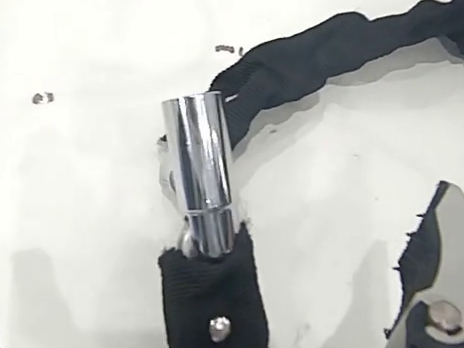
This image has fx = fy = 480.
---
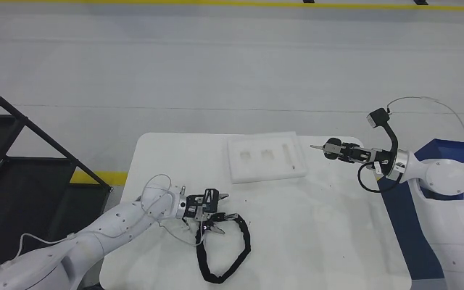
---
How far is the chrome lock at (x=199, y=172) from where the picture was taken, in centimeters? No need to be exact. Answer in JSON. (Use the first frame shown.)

{"result_cm": 13}

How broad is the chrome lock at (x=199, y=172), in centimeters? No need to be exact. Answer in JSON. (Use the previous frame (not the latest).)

{"result_cm": 2}

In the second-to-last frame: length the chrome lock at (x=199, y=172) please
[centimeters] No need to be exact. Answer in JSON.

{"result_cm": 5}

